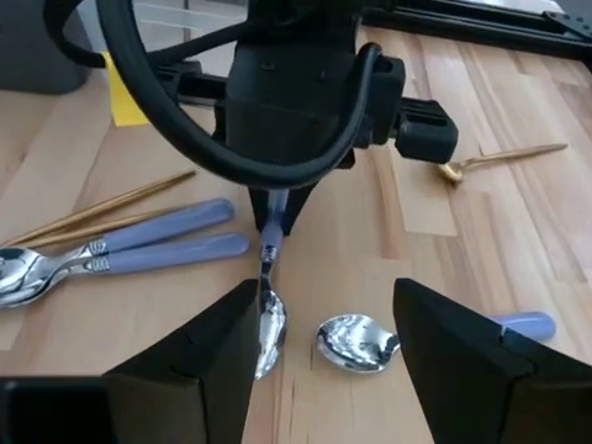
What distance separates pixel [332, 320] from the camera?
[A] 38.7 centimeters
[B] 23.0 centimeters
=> [B]
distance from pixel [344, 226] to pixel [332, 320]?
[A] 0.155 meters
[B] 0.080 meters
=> [B]
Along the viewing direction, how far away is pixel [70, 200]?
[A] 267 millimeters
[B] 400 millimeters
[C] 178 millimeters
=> [A]
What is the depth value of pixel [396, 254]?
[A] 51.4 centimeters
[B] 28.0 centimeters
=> [B]
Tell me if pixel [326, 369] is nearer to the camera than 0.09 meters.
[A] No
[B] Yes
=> [A]
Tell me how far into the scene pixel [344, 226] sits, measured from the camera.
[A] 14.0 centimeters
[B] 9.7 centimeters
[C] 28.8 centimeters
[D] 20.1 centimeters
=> [C]
